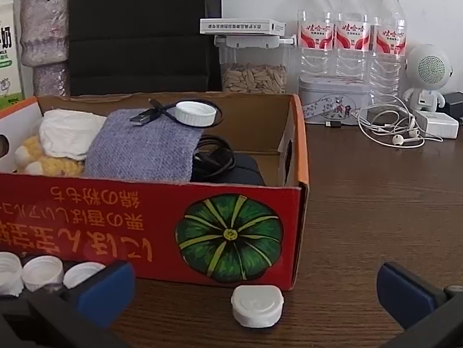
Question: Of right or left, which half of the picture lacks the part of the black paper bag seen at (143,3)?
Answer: right

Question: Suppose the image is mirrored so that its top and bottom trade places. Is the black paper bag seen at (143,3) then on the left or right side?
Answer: left

